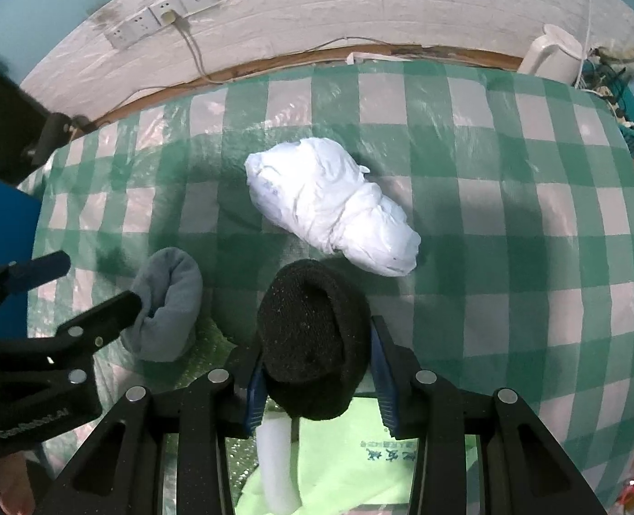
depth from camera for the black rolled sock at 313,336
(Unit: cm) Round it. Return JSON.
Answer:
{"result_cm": 10}
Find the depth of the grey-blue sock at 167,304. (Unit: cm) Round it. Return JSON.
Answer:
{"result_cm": 14}
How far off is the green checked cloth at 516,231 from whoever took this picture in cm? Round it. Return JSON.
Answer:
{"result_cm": 14}
